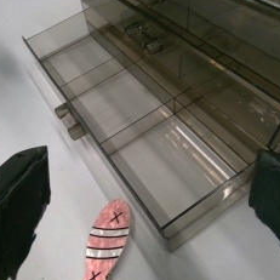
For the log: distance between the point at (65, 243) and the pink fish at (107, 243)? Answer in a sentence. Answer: The segment joining the point at (65, 243) and the pink fish at (107, 243) has a length of 2.8 centimetres.
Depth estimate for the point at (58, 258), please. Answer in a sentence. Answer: The point at (58, 258) lies at roughly 15.4 centimetres from the camera.
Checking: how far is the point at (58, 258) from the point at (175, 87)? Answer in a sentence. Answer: As the crow flies, the point at (58, 258) to the point at (175, 87) is 14.5 centimetres.
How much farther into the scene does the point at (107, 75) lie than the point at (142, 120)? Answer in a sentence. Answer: The depth gap between the point at (142, 120) and the farther point at (107, 75) is 3.6 centimetres.
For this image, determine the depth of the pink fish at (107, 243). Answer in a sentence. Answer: The photo places the pink fish at (107, 243) at a depth of 15.2 centimetres.
